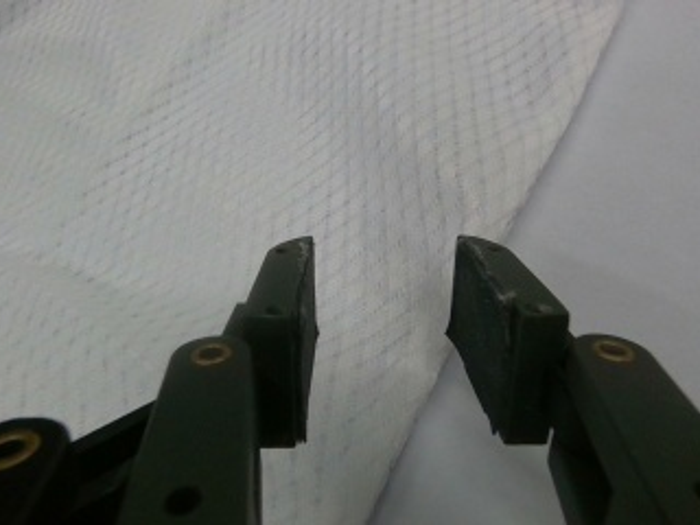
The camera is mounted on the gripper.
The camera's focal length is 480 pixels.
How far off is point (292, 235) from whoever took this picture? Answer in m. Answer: about 0.152 m
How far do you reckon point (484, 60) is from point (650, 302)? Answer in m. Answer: about 0.097 m
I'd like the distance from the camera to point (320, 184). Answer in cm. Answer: about 15.8 cm
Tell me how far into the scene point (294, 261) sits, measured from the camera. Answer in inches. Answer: about 3.6 in
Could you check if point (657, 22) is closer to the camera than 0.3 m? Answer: yes
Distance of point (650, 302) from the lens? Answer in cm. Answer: about 12.0 cm
